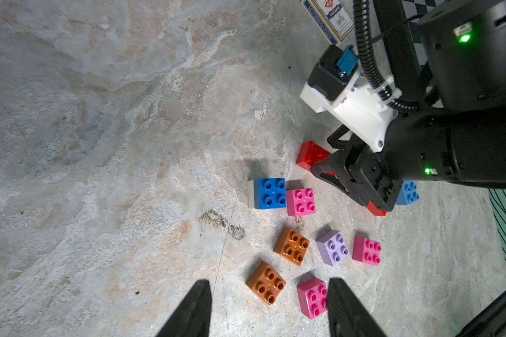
- Leaving out the nearer of the card deck and the orange brick @ column 266, row 283 to the camera, is the orange brick @ column 266, row 283 the one left?
= no
- The card deck sits toward which compass direction, west or east, if this photo was taken with the camera level and looking north?
= east
- If this photo were flipped left-to-right, would the white brick @ column 251, row 194 be to the right or left of the lilac brick @ column 332, row 247?
= right
- Which side of the light-blue brick @ column 409, row 193 is the card deck not on, left or right?
= right
